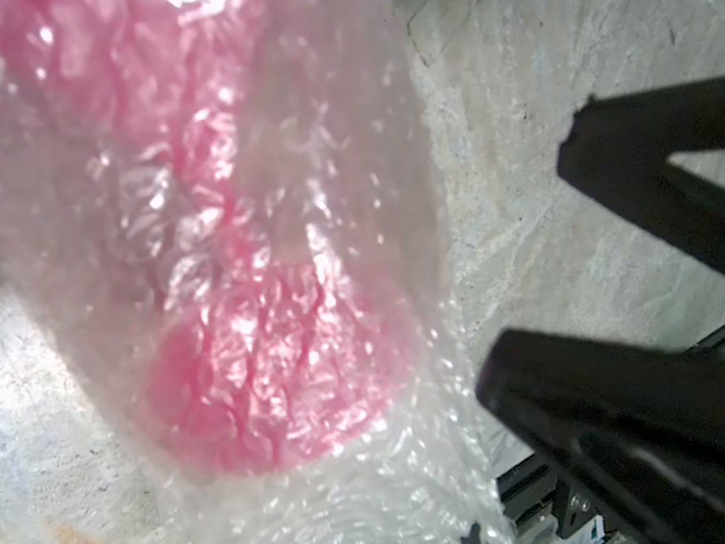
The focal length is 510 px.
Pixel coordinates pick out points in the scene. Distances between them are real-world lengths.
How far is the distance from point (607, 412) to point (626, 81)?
0.786 feet

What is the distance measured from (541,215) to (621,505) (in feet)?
0.624

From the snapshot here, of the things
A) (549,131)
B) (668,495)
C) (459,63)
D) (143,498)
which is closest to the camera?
(668,495)

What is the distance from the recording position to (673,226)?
0.433 feet

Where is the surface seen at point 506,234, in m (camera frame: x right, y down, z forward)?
(0.063, -0.016, 0.259)

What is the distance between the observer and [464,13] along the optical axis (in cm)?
20.1

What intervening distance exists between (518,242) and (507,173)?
0.118 feet

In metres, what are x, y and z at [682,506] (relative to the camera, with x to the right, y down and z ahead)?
(0.049, 0.035, 0.094)

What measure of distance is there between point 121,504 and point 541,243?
221 millimetres

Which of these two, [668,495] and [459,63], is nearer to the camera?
[668,495]

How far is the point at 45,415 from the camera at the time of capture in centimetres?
13.5

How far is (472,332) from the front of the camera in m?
0.265

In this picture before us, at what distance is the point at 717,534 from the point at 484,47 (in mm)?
168

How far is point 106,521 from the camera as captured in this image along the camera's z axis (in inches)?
6.24

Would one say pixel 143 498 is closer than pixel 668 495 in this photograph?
No

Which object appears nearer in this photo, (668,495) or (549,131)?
(668,495)

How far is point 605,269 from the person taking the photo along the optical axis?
1.085 feet

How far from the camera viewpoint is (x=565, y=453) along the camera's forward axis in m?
0.096

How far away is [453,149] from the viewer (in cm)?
21.9

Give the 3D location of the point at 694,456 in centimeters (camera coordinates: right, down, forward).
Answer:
(4.4, 2.4, 8.2)

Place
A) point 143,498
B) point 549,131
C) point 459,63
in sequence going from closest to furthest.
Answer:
point 143,498, point 459,63, point 549,131

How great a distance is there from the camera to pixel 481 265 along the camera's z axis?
25.4 centimetres

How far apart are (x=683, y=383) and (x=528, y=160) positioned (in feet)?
0.601
